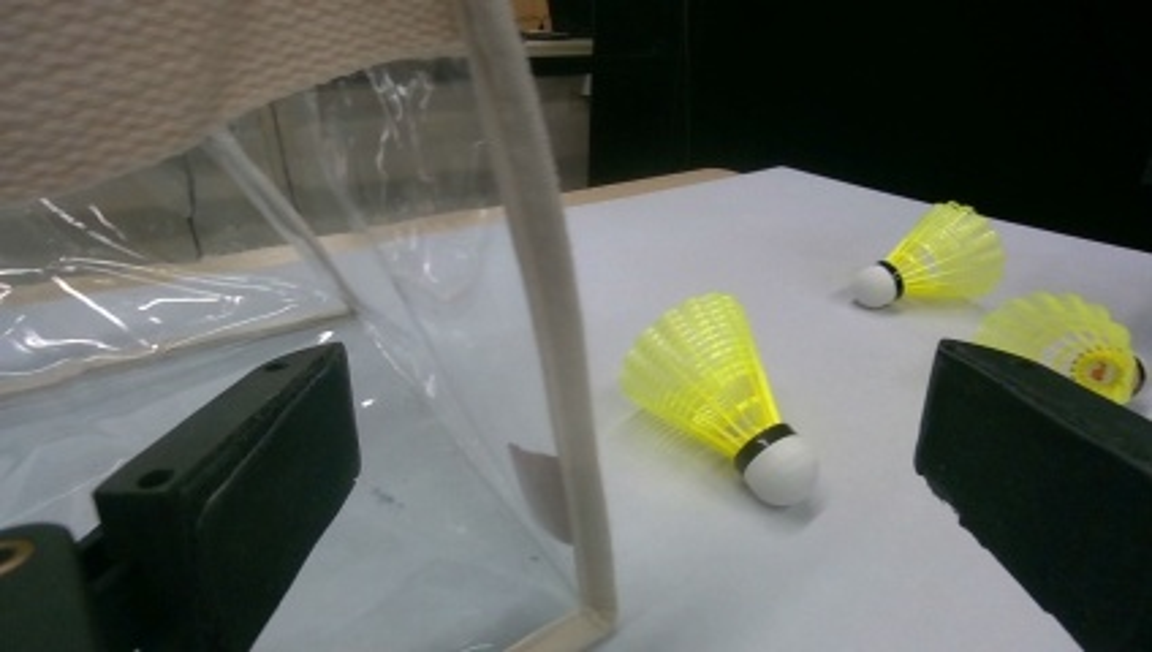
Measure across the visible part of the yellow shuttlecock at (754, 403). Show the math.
Real size ≈ 7.5 cm
Opposite edges: (652, 325), (811, 448)
Size in pixels = √((811 − 652)² + (448 − 325)²) = 201 px
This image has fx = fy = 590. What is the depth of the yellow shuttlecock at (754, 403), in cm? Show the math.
Depth = focal length × real size ÷ size in pixels = 590 × 7.5 ÷ 201 = 22.0 cm
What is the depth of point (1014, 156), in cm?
78.4
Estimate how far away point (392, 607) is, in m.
0.180
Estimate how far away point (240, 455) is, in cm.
6.0
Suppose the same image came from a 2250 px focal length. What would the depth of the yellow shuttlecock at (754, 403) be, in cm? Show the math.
Depth = focal length × real size ÷ size in pixels = 2250 × 7.5 ÷ 201 = 84.0 cm
